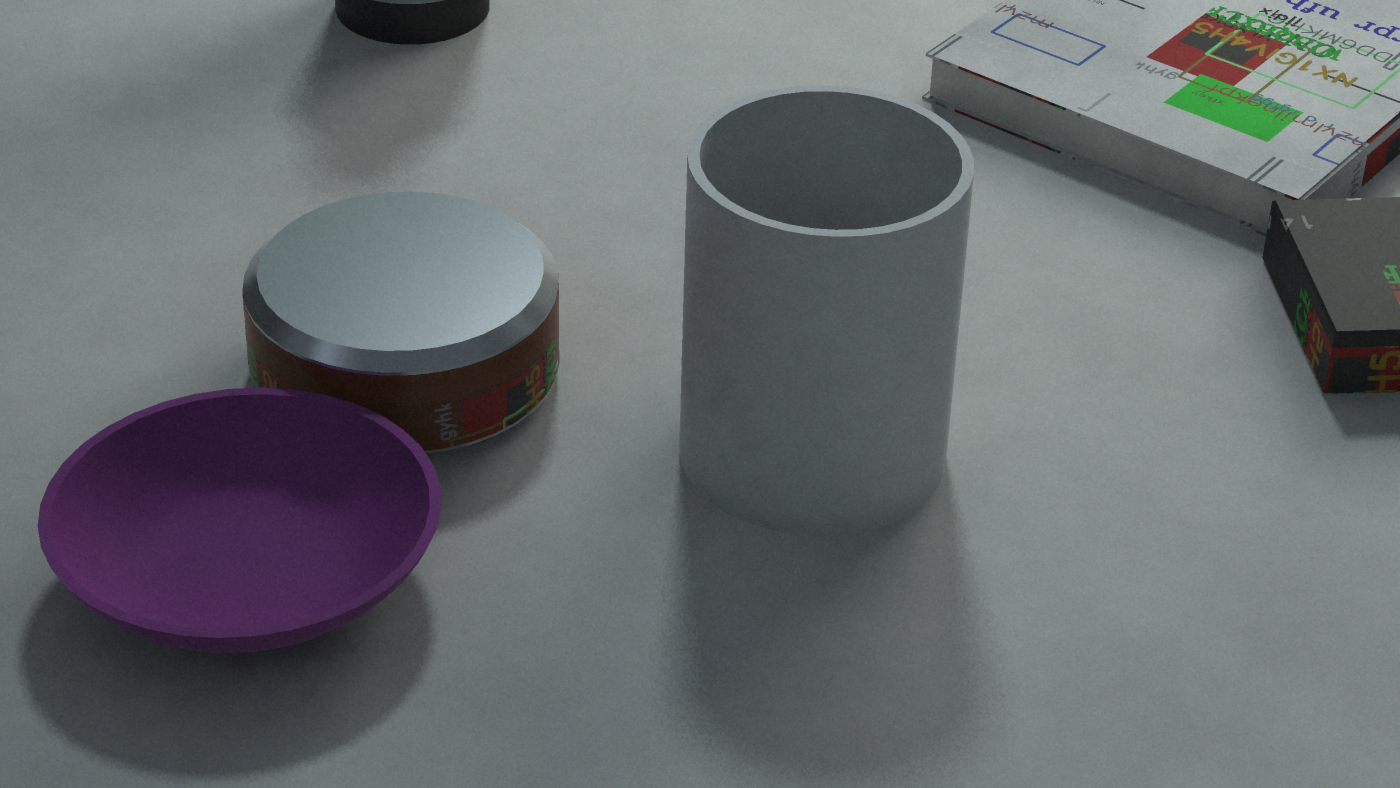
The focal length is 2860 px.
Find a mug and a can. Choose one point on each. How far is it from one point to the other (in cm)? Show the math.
Mug: at (821, 311), depth: about 69.6 cm
Can: at (408, 314), depth: about 75.2 cm
Gap across the image: about 10.6 cm
Depth gap = 75.2 - 69.6 = 5.6 cm
Distance = sqrt(gap across the image^2 + depth gap^2) = sqrt(10.6^2 + 5.6^2) = 12.0 cm
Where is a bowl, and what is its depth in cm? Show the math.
Position in the image: (240, 518)
Edge pixels: (38, 531), (440, 509)
Apparent span = sqrt((440 - 38)^2 + (531 - 509)^2) = 403 px
True span: about 9.8 cm
Distance from the camera = focal length * true span / apparent span = 2860 * 9.8 / 403 = 69.5 cm
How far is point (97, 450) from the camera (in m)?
0.72
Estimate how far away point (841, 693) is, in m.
0.69
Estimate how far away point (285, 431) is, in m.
0.74
